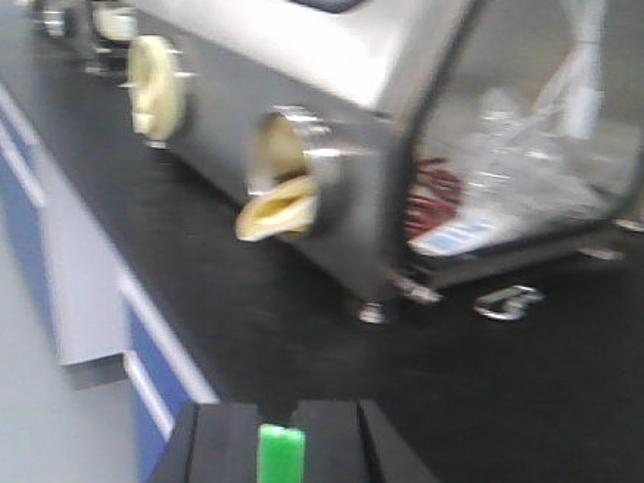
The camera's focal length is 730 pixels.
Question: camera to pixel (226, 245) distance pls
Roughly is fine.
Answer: 0.92 metres

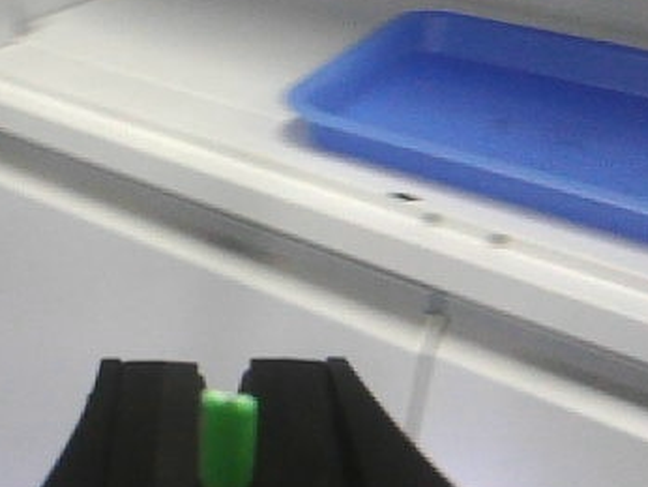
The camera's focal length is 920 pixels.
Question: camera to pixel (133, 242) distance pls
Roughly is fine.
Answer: 0.63 metres

